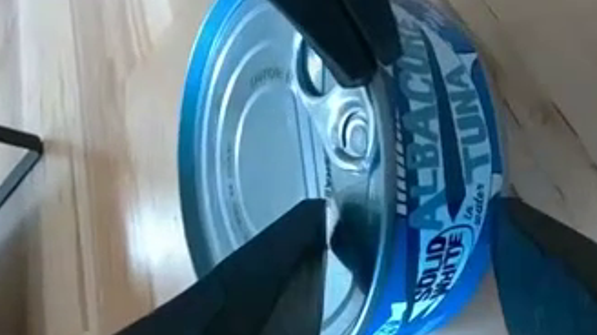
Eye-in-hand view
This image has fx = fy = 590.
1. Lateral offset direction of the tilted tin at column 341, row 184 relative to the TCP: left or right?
Left.
